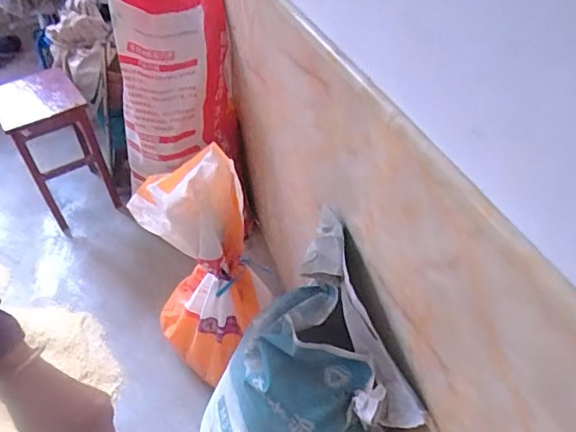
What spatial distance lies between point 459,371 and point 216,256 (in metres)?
0.55

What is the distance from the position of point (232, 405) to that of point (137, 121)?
0.86m

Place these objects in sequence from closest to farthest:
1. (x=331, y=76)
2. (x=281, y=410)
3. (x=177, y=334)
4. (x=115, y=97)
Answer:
(x=331, y=76) → (x=281, y=410) → (x=177, y=334) → (x=115, y=97)

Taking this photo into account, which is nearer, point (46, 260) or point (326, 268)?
point (326, 268)

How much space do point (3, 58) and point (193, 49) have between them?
160.6cm

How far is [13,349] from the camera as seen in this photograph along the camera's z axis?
18.10 inches

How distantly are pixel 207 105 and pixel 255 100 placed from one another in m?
0.33

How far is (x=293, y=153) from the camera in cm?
111.2

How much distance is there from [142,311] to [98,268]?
26.5 cm

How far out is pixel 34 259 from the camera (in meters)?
1.72

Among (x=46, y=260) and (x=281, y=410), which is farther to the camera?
(x=46, y=260)

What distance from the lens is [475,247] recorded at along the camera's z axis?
499 mm

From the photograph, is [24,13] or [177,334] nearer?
[177,334]

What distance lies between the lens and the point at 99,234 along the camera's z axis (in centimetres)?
183.4

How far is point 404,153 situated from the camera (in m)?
0.58

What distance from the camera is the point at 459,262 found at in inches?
20.95

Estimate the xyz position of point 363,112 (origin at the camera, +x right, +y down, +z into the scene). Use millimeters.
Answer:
(95, -130, 655)

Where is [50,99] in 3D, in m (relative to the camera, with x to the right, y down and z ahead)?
(-0.728, -0.355, 1.550)

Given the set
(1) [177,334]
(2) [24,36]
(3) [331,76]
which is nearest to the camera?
(3) [331,76]

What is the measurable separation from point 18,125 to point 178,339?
2.600ft

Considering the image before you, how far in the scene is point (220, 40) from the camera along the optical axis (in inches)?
53.86

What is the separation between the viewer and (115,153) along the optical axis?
75.11 inches

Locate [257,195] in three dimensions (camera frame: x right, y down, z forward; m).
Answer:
(-0.095, -0.065, 1.610)
